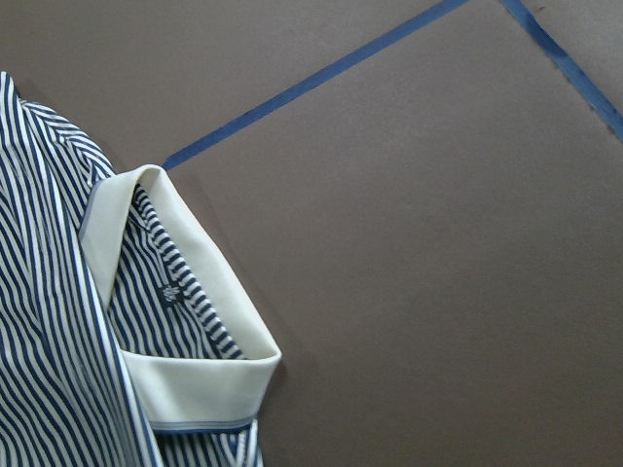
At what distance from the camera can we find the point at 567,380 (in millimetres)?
232

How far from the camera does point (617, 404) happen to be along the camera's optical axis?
0.738 ft

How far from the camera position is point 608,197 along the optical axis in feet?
0.835

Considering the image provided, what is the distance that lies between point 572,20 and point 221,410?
1.070ft

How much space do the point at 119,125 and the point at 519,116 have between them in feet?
0.925

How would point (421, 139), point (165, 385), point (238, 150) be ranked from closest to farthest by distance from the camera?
1. point (165, 385)
2. point (421, 139)
3. point (238, 150)

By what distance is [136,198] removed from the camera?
0.294 metres

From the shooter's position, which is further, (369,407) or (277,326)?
(277,326)

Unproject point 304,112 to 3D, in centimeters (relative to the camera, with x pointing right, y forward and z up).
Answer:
(-0.5, 31.1, 8.3)

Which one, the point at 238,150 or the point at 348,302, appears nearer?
the point at 348,302

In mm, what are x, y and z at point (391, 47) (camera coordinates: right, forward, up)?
(55, 311, 128)

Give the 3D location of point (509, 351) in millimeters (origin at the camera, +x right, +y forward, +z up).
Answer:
(107, 242, -65)

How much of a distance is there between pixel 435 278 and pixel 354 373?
0.072m

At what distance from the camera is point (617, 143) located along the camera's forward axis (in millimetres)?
262

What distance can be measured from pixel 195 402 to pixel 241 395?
0.027 meters

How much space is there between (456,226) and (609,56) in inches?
5.72

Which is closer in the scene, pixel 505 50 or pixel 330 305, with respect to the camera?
pixel 330 305

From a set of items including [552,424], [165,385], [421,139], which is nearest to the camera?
[552,424]

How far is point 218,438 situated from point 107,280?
11.7 centimetres

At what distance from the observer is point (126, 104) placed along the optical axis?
0.345m

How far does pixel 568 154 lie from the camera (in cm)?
26.6

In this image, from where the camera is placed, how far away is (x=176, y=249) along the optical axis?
284 millimetres

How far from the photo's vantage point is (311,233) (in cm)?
28.6
